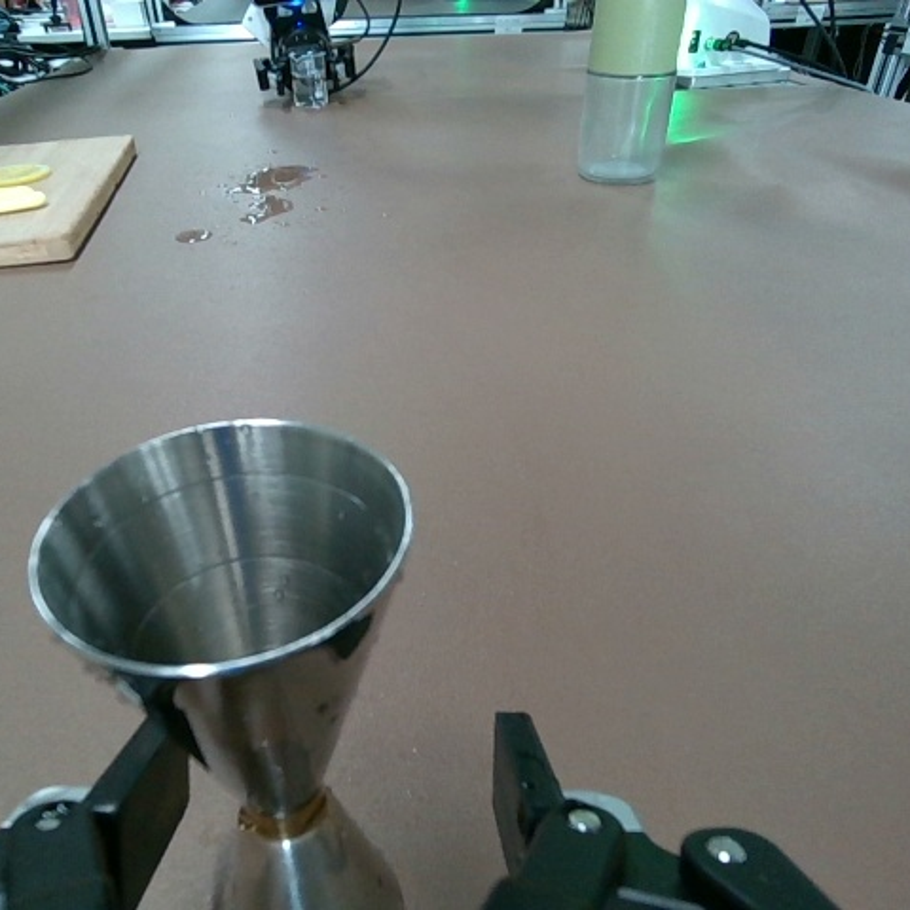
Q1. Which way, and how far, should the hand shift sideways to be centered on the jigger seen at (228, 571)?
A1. 1.5 centimetres left

